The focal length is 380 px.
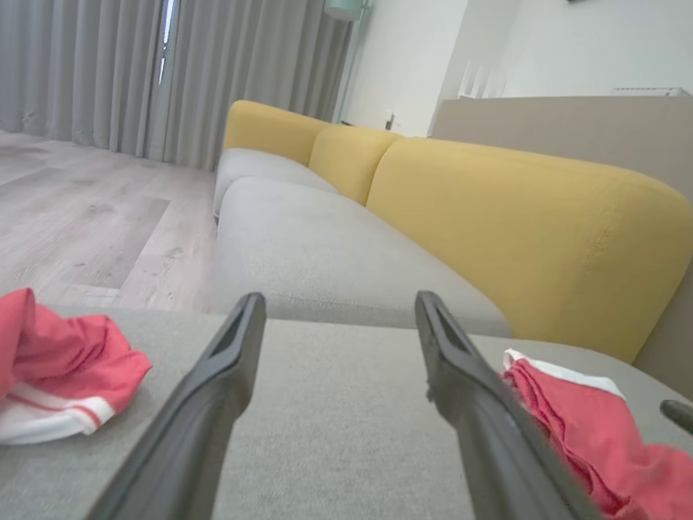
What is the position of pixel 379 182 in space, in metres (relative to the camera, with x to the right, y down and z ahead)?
(0.142, -0.325, 1.624)

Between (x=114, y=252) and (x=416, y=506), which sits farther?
(x=114, y=252)

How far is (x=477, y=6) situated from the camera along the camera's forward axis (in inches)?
70.10

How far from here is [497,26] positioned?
72.25 inches

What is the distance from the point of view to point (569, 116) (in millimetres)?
1174

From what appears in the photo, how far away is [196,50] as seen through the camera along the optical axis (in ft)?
10.106

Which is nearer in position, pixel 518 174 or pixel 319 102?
pixel 518 174

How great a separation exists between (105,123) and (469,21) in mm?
2827

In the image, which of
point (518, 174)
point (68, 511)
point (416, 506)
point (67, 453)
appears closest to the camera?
point (68, 511)

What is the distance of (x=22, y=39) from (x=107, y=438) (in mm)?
3780

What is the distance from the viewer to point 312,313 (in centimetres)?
60.7

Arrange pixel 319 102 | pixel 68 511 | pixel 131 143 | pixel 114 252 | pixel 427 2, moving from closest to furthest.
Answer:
pixel 68 511
pixel 114 252
pixel 427 2
pixel 131 143
pixel 319 102

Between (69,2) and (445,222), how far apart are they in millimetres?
3352

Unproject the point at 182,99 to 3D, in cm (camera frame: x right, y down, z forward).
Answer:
(-136.7, -134.1, 316.8)

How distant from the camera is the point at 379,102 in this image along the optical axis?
2.550 m

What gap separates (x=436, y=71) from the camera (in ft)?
6.289

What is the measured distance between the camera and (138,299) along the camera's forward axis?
1073mm

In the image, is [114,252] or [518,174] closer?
[518,174]

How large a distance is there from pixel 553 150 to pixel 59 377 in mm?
1353

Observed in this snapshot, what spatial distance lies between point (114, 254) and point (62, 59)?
253.2 centimetres

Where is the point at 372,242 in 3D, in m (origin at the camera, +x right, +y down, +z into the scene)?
(0.063, -0.040, 0.905)

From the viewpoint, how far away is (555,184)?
0.817 m
